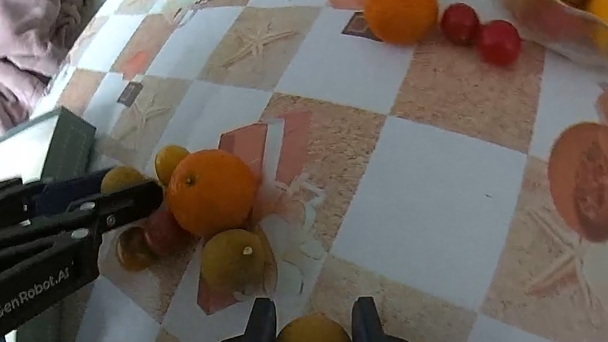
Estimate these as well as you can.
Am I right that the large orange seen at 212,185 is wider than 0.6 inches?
yes
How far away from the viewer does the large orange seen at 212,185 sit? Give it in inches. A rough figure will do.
Roughly 6 inches.
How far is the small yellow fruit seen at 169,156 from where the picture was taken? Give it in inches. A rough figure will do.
It's roughly 7 inches from the lens.
